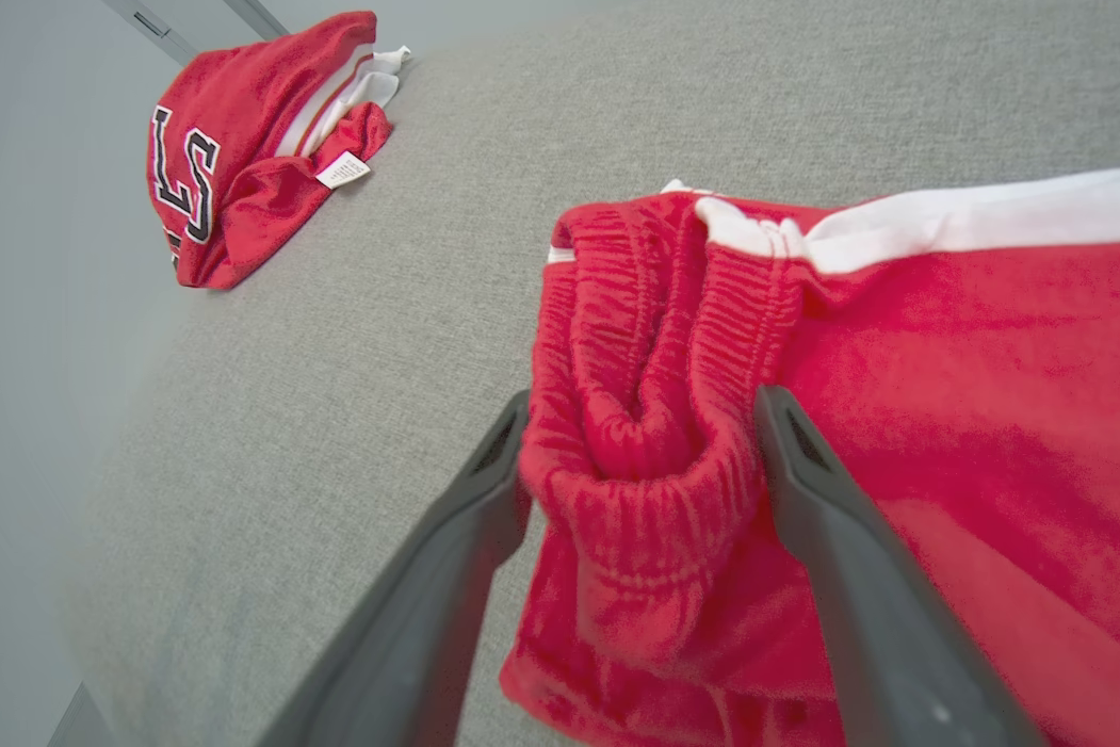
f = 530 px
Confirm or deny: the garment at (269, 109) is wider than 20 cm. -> Nope
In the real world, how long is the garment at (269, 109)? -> From one end to the other, the garment at (269, 109) is roughly 20.5 cm.
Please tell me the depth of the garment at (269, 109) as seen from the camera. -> The z-distance from the camera to the garment at (269, 109) is 32.3 cm.
